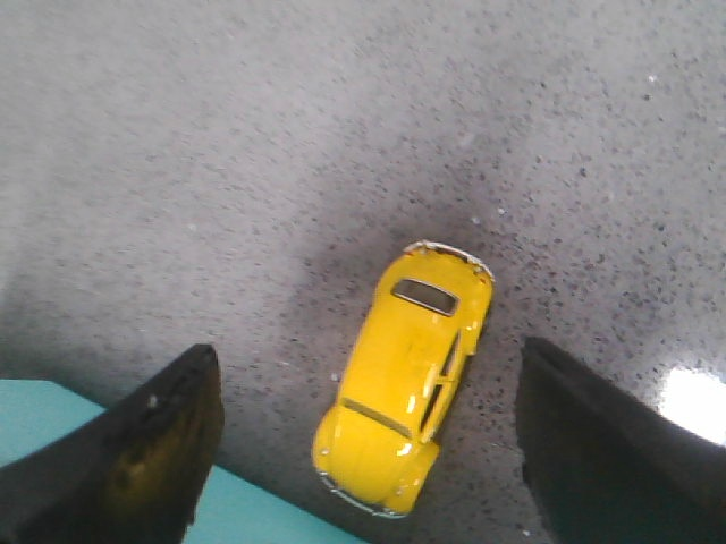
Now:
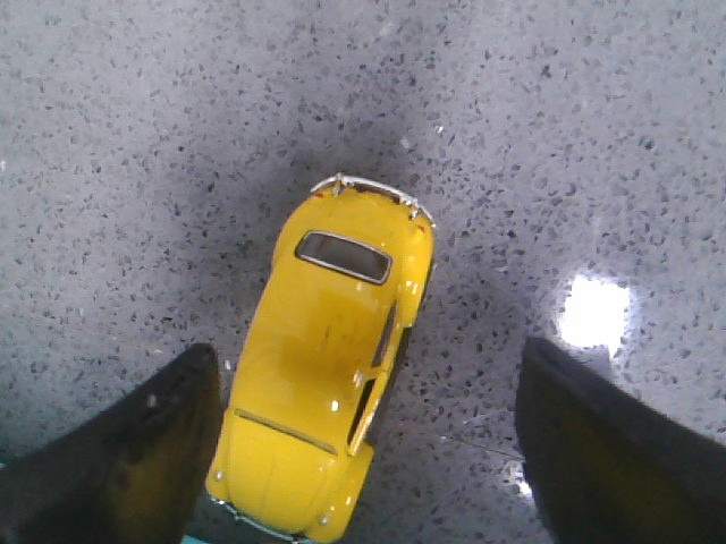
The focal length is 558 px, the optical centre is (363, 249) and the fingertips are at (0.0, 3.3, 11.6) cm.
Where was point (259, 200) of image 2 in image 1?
[366, 257]
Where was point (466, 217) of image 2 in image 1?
[519, 275]
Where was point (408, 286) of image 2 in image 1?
[471, 321]
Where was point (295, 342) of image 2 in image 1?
[386, 354]
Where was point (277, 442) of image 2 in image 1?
[369, 427]
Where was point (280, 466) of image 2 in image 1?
[370, 445]
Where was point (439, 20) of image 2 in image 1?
[504, 136]
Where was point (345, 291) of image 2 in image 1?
[424, 319]
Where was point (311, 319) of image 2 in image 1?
[398, 337]
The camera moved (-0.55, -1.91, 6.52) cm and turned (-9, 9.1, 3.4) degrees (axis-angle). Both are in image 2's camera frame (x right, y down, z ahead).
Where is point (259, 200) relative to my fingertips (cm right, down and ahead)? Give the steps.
Match in image 1: (366, 257)
Lens distortion: small
Corrected for the turn = (366, 257) rotated by (9, -9.1, -3.4) degrees = (274, 171)
Shift in y = 171 - 200 = -29 px
Pixels from centre = 171 - 249 = -78 px
Depth = (focal length × move down - pixels from centre × move ahead) / shift = (558 × (-1.91) - (-78) × 6.52) / (-29) = (-1065.78 - (-508.56)) / (-29) = -557.22 / (-29) = 19.2 cm
Right of the camera = (x - centre x) × depth / focal length = (259 - 363) × 19.2 / 558 = -3.6 cm
Down from the camera = (y - centre y) × depth / focal length = (200 - 249) × 19.2 / 558 = -1.7 cm
From the fingertips = (right, down, depth) - fingertips = (-3.6, -1.7, 19.2) - (0.0, 3.3, 11.6) = (-3.6, -5.0, 7.6) cm
Would the fingertips close on that exact spot? no
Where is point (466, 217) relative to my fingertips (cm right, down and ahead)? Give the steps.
Match in image 1: (519, 275)
Lens distortion: small
Corrected for the turn = (519, 275) rotated by (9, -9.1, -3.4) degrees = (426, 181)
Shift in x = 426 - 466 = -40 px
Pixels from centre = 426 - 363 = 63 px
Depth = (focal length × move right - pixels from centre × move ahead) / shift = (558 × (-0.55) - 63 × 6.52) / (-40) = (-306.9 - 410.76) / (-40) = -717.66 / (-40) = 17.9 cm
Right of the camera = (x - centre x) × depth / focal length = (466 - 363) × 17.9 / 558 = 3.3 cm
Down from the camera = (y - centre y) × depth / focal length = (217 - 249) × 17.9 / 558 = -1.0 cm
From the fingertips = (right, down, depth) - fingertips = (3.3, -1.0, 17.9) - (0.0, 3.3, 11.6) = (3.3, -4.3, 6.3) cm
Would the fingertips close on that exact spot? no
